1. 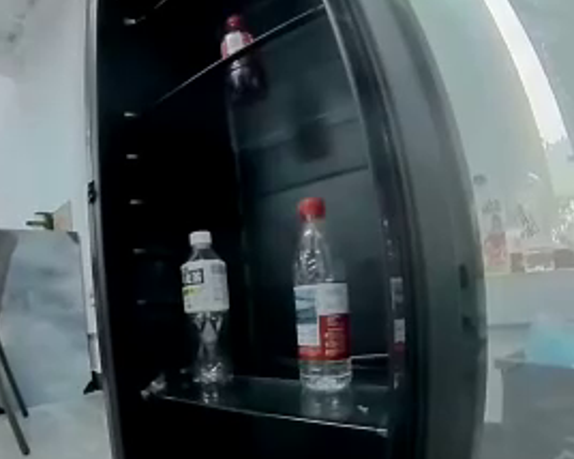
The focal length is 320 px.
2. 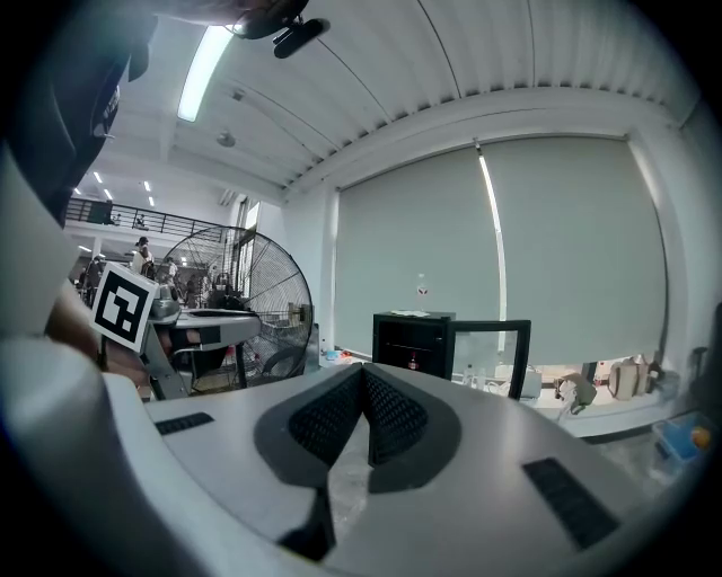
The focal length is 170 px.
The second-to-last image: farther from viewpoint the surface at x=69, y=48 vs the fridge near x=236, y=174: surface at x=69, y=48
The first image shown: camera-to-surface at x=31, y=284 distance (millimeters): 1127
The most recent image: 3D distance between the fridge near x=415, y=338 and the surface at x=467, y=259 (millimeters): 864
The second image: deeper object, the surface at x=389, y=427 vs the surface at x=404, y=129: surface at x=404, y=129
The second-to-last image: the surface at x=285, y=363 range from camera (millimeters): 567
